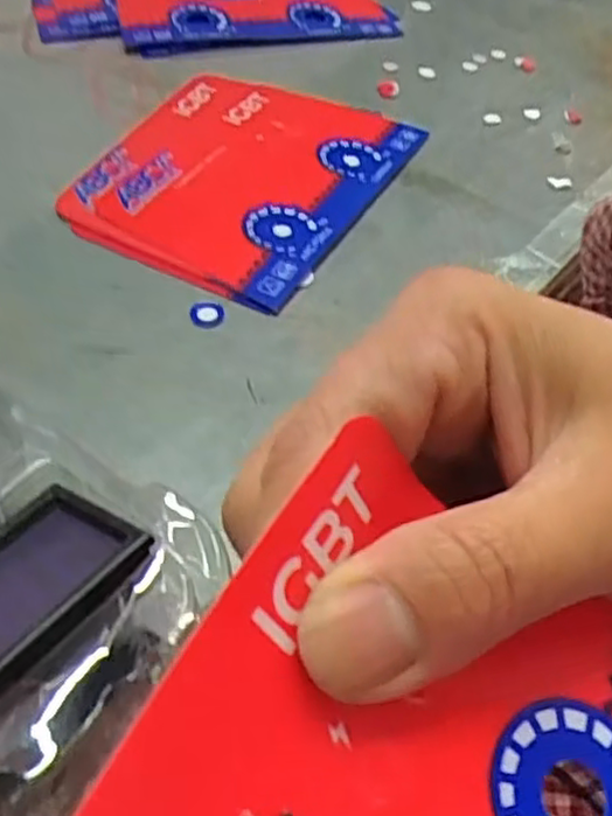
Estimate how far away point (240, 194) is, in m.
0.331
